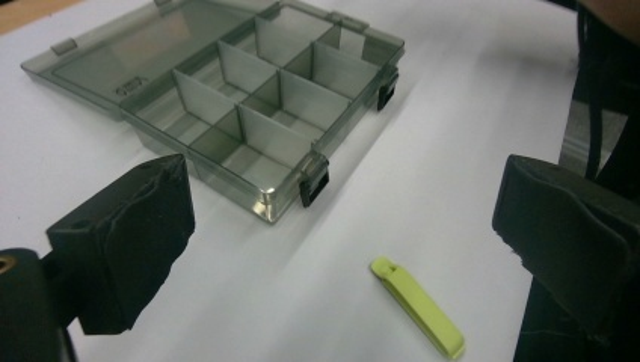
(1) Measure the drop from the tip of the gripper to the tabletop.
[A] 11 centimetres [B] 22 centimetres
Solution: [A] 11 centimetres
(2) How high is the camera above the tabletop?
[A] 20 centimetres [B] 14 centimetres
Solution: [A] 20 centimetres
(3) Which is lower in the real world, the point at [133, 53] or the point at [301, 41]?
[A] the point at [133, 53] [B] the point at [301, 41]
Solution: [A] the point at [133, 53]
